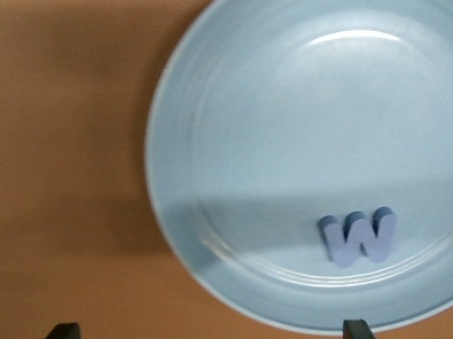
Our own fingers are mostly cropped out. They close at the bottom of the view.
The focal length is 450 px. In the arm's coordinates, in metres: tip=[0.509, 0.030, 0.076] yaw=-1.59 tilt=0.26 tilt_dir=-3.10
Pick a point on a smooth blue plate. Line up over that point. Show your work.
Smooth blue plate: at (379, 69)
Spot straight below the gripper: (217, 231)
Gap right in the picture ≈ 0.077 m
Gap up in the picture ≈ 0.081 m
Picture right, in the arm's axes = (cos(yaw), sin(yaw)) = (cos(-1.59), sin(-1.59)) = (-0.019, -1.000)
Picture up, in the arm's axes = (-sin(yaw), cos(yaw)) = (1.000, -0.019)
Move = gap right · picture right + gap up · picture up = 0.077 · (-0.019, -1.000) + 0.081 · (1.000, -0.019) = (0.080, -0.079) m
Target = tip + move = (0.509, 0.030) + (0.080, -0.079) = (0.589, -0.049) m
Distance to move = √(0.080² + (-0.079)²) = 0.112 m
Lined up before the move (within 0.02 m)? 0.112 ≥ 0.02, so no
